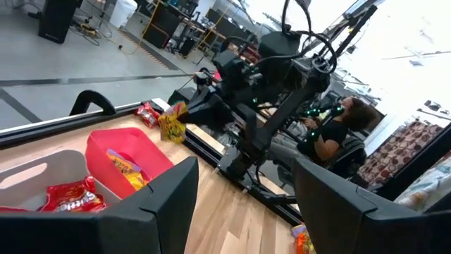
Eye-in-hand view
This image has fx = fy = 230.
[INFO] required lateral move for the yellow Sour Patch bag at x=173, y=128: left
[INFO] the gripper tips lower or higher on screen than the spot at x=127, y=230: higher
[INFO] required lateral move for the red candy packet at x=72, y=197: left
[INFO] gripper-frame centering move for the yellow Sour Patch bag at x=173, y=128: 10.1 centimeters left; 7.3 centimeters down
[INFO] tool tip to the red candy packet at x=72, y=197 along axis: 18.3 centimeters
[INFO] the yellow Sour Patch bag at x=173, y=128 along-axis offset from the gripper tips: 26.2 centimeters
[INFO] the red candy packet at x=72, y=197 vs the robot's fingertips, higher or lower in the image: lower
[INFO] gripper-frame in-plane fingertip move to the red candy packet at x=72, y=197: 23.9 centimeters left; 15.4 centimeters down
